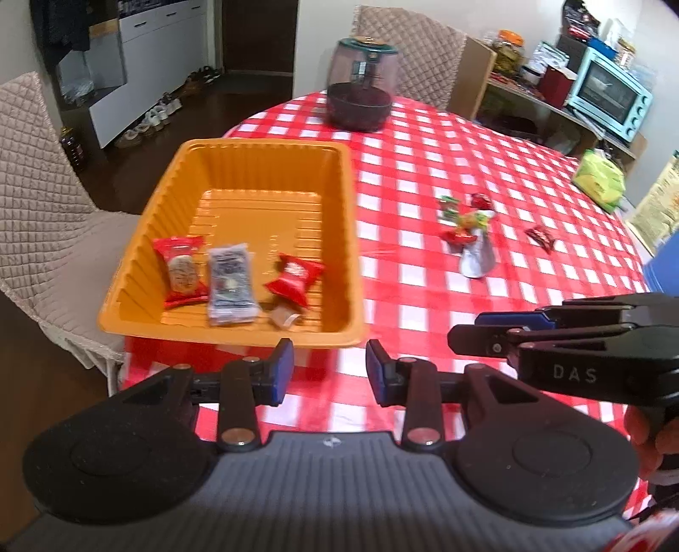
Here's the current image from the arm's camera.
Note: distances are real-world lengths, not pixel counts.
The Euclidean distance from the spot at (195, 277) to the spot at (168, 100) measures 98.4in.
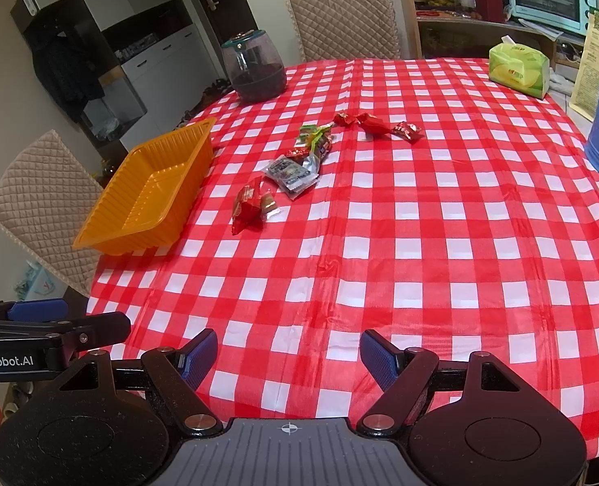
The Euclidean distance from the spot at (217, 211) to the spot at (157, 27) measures 122.6in.
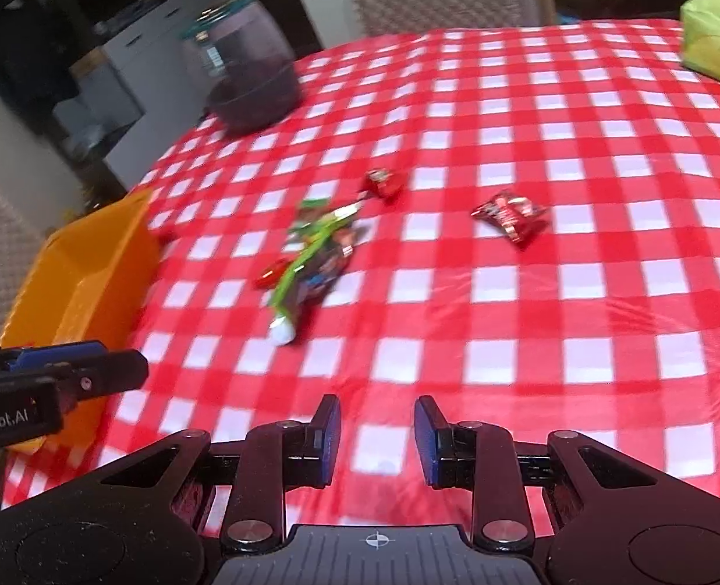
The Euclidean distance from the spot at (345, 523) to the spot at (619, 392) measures 6.4in.
